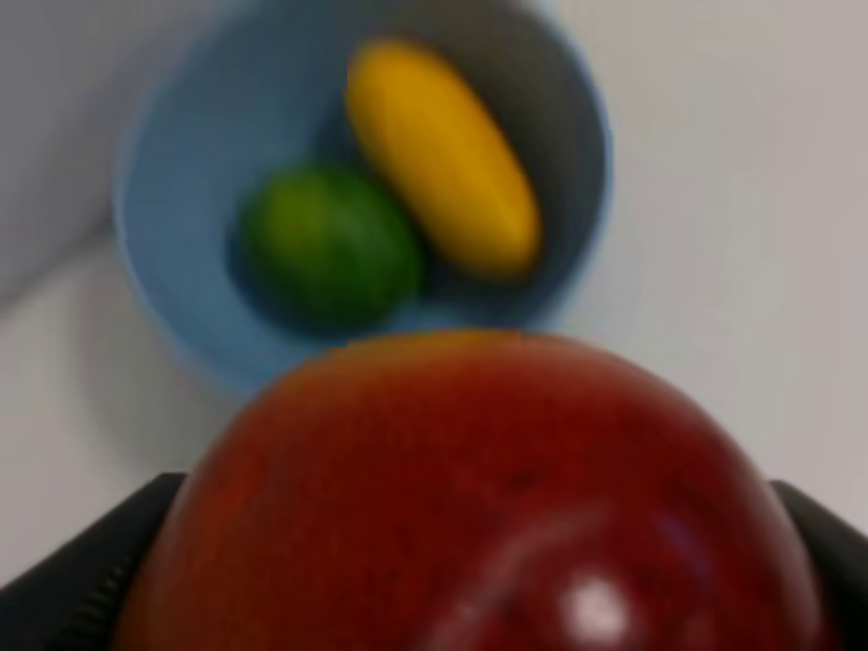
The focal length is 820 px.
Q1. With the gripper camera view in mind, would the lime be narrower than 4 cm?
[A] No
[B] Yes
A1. [A]

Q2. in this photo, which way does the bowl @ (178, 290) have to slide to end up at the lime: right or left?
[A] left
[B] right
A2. [B]

